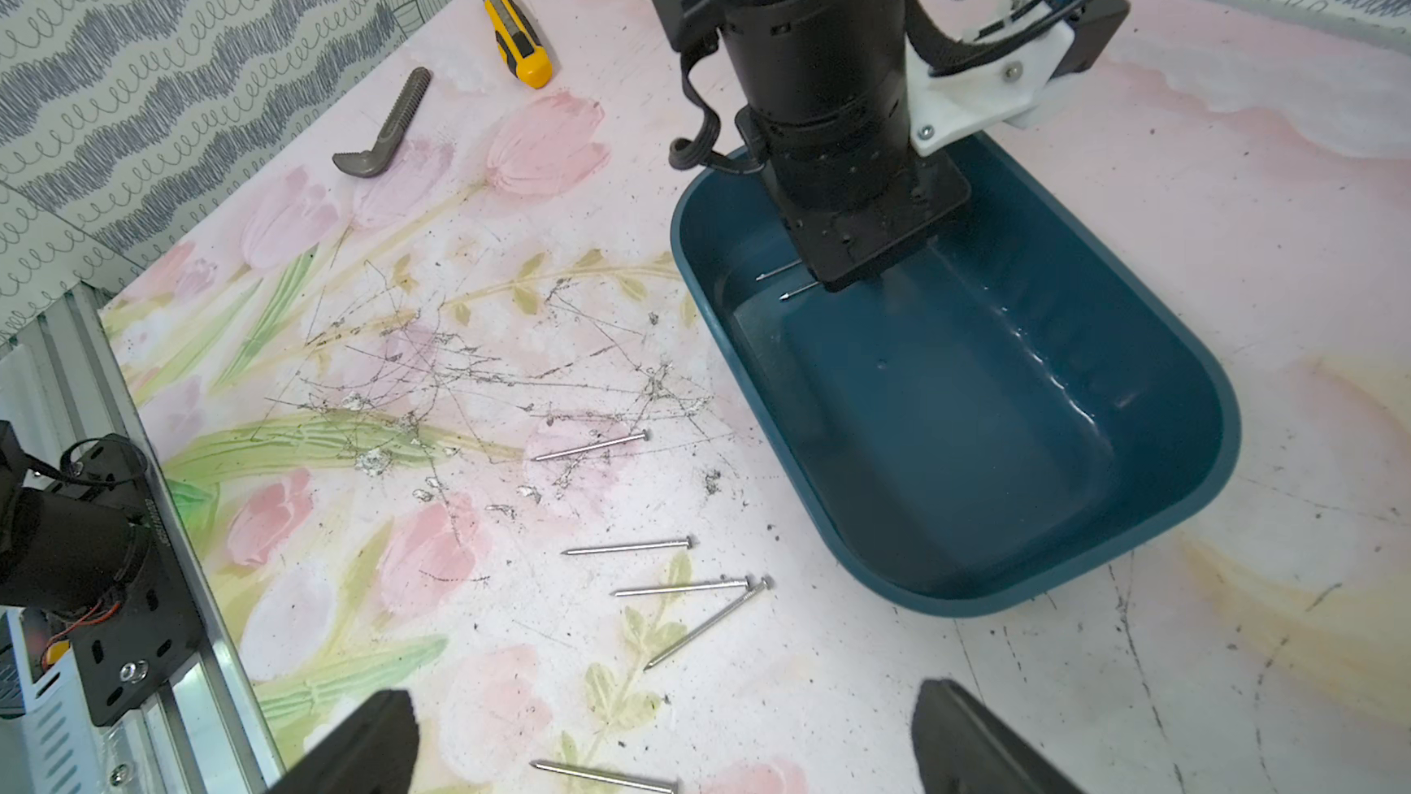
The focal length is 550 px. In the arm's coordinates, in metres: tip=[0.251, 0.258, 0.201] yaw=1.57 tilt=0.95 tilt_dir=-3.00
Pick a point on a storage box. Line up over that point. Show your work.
Storage box: at (940, 450)
Going straight down, the gripper lands at: (738, 708)
Error right in the picture ≈ 0.113 m
Error up in the picture ≈ 0.113 m
Picture right, in the arm's axes = (cos(yaw), sin(yaw)) = (cos(1.57), sin(1.57)) = (0.001, 1.000)
Picture up, in the arm's axes = (-sin(yaw), cos(yaw)) = (-1.000, 0.001)
Move = error right * picture right + error up * picture up = 0.113 * (0.001, 1.000) + 0.113 * (-1.000, 0.001) = (-0.113, 0.113) m
New position = tip + move = (0.251, 0.258) + (-0.113, 0.113) = (0.138, 0.371) m
Distance to move = sqrt((-0.113)^2 + 0.113^2) = 0.160 m
Lined up before moving (within 0.02 m)? 0.160 >= 0.02, so no
